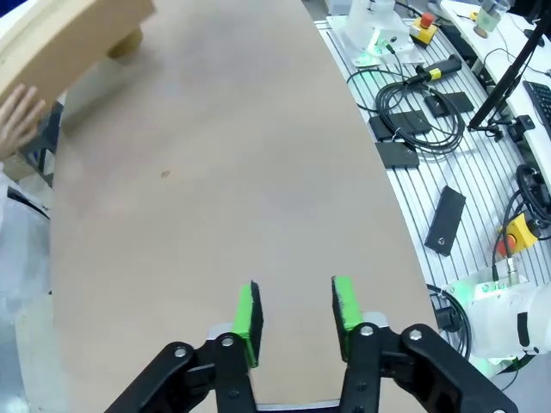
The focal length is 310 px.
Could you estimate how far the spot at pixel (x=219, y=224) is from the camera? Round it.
0.46 meters from the camera.
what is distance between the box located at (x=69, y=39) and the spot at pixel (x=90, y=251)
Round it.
I'd say 0.35 meters.
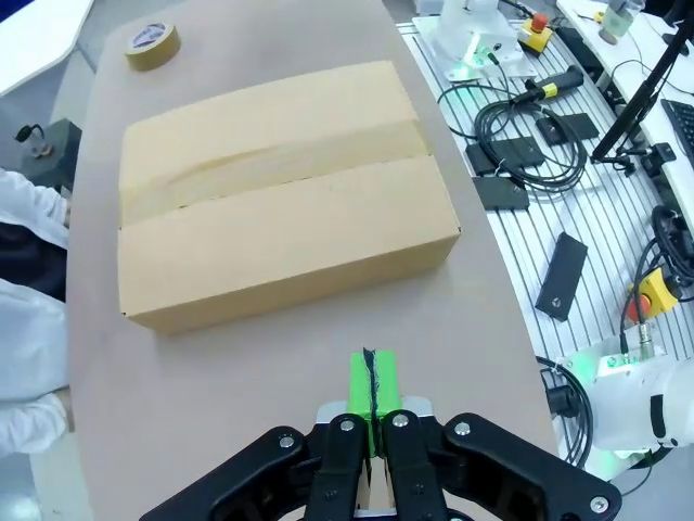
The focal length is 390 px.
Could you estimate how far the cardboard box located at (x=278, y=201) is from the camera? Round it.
0.39 meters from the camera.
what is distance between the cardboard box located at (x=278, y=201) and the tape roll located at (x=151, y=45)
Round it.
I'd say 0.47 meters.
